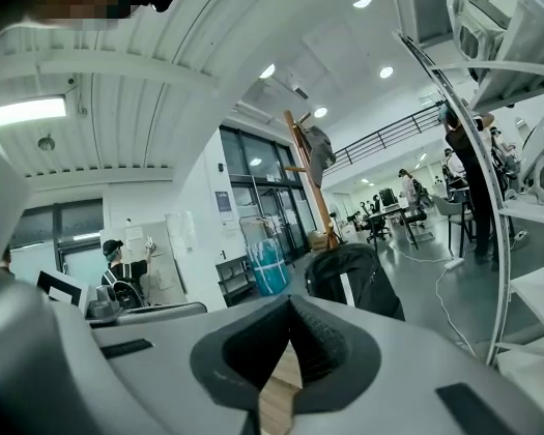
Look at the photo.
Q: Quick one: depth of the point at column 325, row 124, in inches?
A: about 225.0 in
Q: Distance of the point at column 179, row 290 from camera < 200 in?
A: yes
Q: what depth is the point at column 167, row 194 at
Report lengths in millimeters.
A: about 2481 mm
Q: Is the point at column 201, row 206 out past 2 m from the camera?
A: yes
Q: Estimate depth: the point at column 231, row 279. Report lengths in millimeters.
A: about 2834 mm
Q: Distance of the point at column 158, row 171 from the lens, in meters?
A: about 2.391 m
